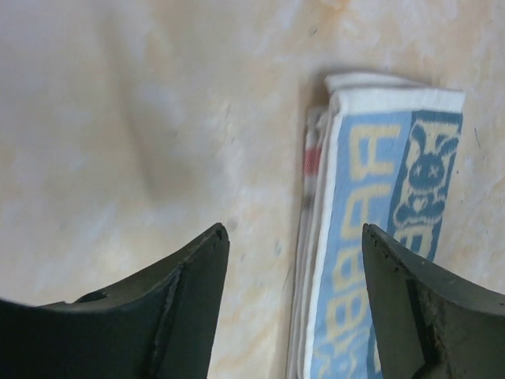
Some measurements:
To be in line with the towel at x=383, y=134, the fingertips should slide six centimetres right.
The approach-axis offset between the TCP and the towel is nine centimetres.
